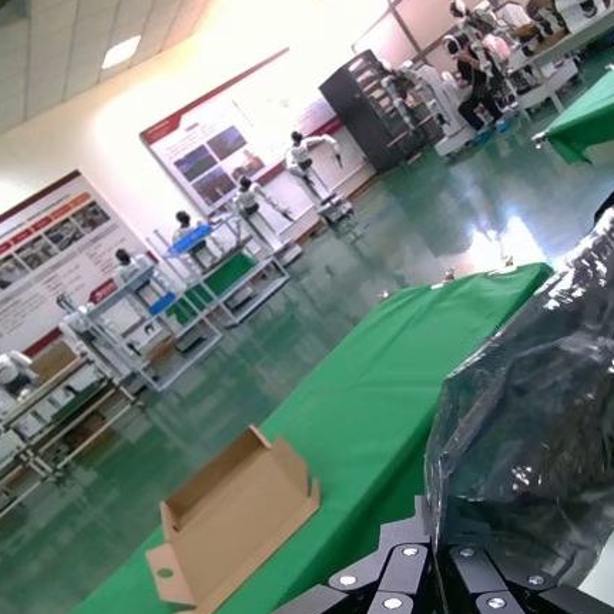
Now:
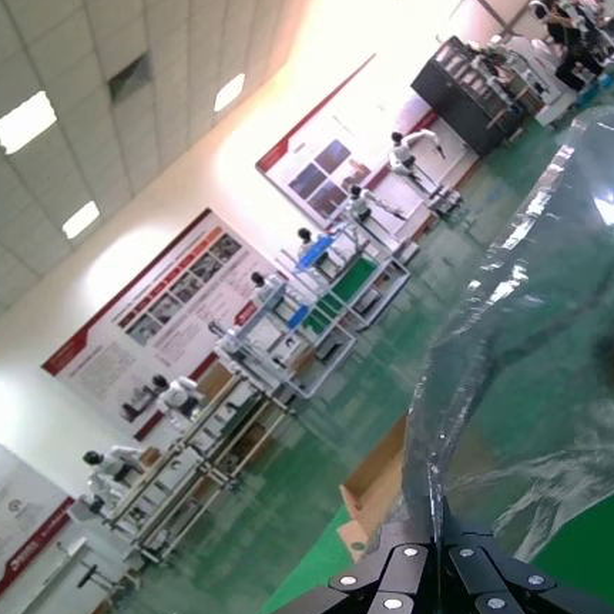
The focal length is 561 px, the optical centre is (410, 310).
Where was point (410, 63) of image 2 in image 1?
[322, 66]
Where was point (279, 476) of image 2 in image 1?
[114, 472]
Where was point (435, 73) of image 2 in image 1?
[345, 81]
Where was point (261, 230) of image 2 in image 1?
[135, 205]
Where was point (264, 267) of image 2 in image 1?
[132, 244]
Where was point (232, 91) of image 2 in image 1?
[125, 52]
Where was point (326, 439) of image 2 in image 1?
[174, 437]
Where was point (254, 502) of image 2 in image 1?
[80, 498]
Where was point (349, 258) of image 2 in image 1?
[228, 251]
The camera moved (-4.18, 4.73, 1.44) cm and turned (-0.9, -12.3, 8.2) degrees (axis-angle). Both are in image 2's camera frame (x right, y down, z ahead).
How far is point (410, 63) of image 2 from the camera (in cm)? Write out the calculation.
In image 1: (322, 66)
Lens distortion: small
Without the rotation = (322, 66) rotated by (0.9, 12.3, -8.2) degrees = (408, 66)
Parallax in y = 66 - 63 = 3 px, too small to triangulate
Depth ~ 852.6 cm
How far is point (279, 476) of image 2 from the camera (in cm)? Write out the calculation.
In image 1: (114, 472)
Lens distortion: small
Without the rotation = (114, 472) rotated by (0.9, 12.3, -8.2) degrees = (277, 479)
Parallax in y = 479 - 476 = 3 px, too small to triangulate
Depth ~ 533.6 cm
